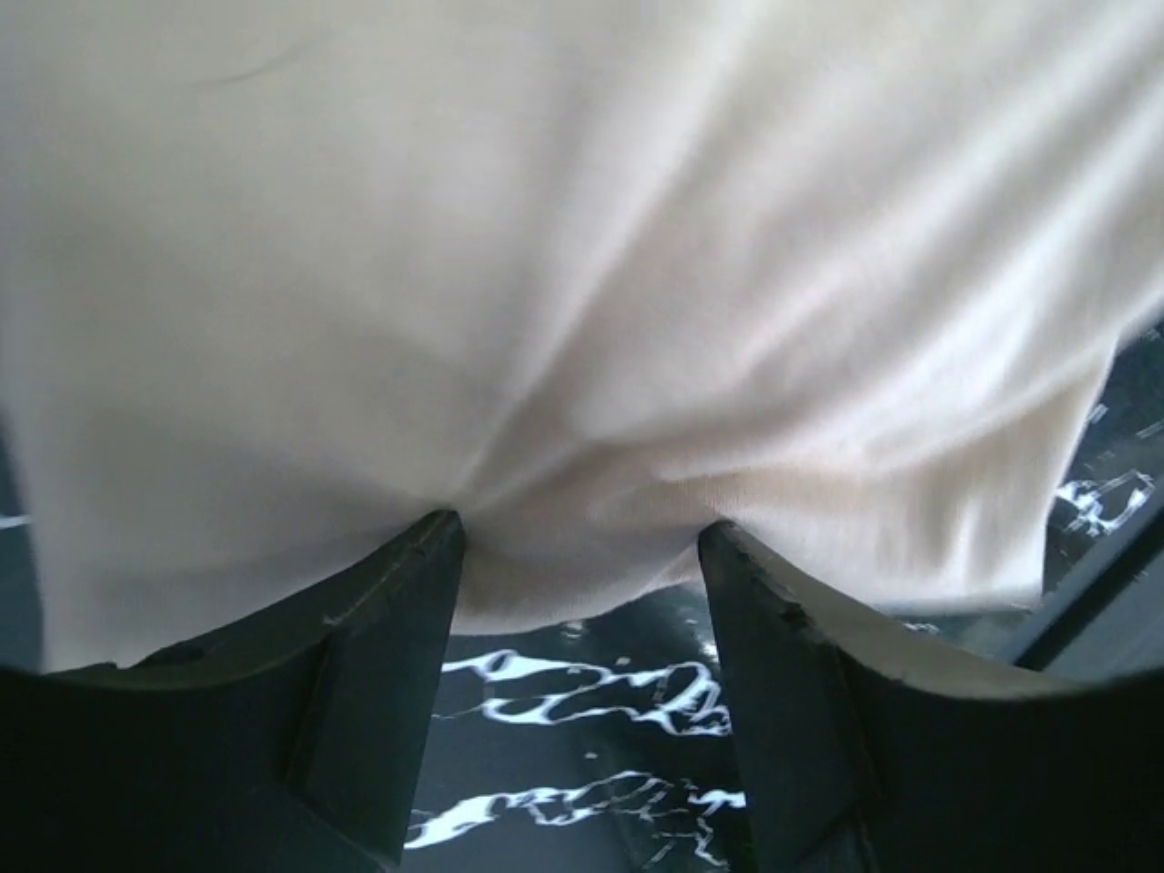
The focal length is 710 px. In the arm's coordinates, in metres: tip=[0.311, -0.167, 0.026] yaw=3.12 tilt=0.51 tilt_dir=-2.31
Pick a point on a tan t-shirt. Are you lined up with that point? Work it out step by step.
Tan t-shirt: at (604, 277)
Spot straight below the gripper: (553, 498)
Offset right in the picture ≈ 0.011 m
Offset up in the picture ≈ 0.049 m
Picture right, in the arm's axes = (cos(yaw), sin(yaw)) = (cos(3.12), sin(3.12)) = (-1.000, 0.022)
Picture up, in the arm's axes = (-sin(yaw), cos(yaw)) = (-0.022, -1.000)
Move = offset right * picture right + offset up * picture up = 0.011 * (-1.000, 0.022) + 0.049 * (-0.022, -1.000) = (-0.012, -0.049) m
Target = tip + move = (0.311, -0.167) + (-0.012, -0.049) = (0.299, -0.216) m
Length of the move = sqrt((-0.012)^2 + (-0.049)^2) = 0.050 m
Lined up (within 0.02 m)? 0.050 >= 0.02, so no
